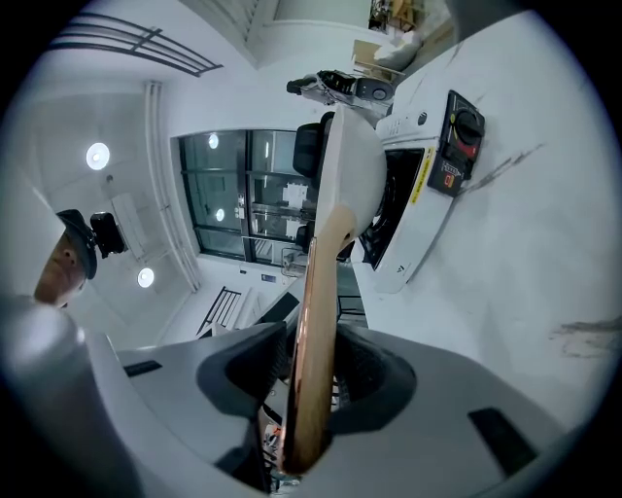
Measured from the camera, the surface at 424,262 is 21.7 centimetres away.
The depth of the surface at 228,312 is 396.3 centimetres.
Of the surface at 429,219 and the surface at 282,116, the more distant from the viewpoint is the surface at 282,116.
